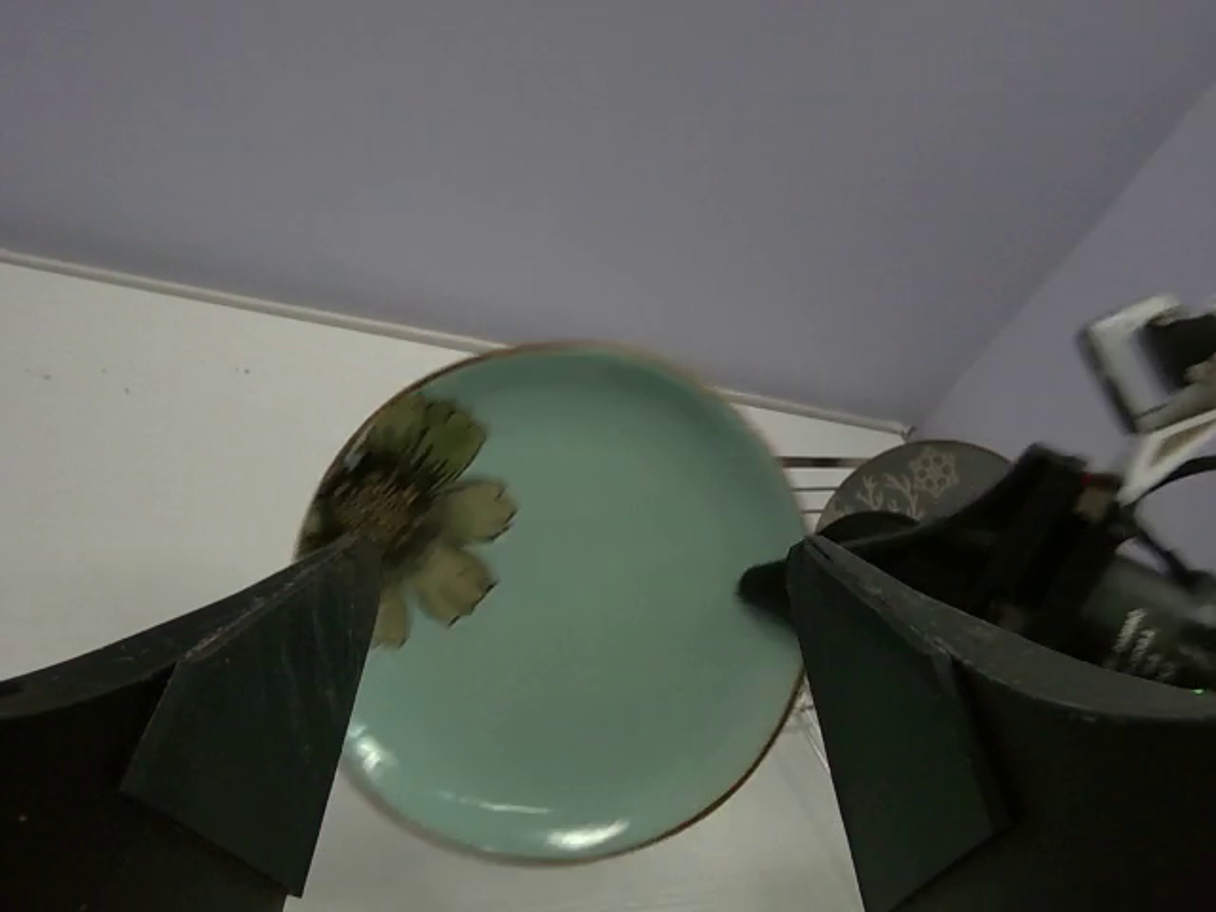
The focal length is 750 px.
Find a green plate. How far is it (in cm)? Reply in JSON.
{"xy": [576, 688], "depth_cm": 27.5}
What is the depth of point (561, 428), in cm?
27.4
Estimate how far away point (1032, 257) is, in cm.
92.3
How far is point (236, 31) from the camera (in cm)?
56.3
